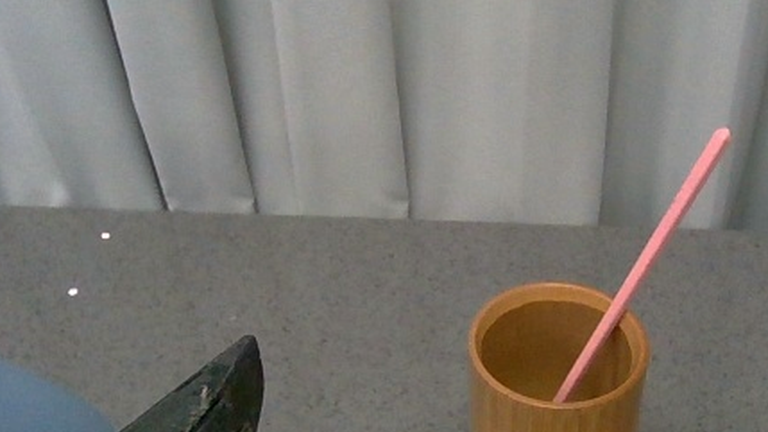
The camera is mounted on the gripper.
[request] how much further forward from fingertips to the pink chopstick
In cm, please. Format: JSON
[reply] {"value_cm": 20.6}
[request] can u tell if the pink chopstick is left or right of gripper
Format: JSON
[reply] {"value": "right"}
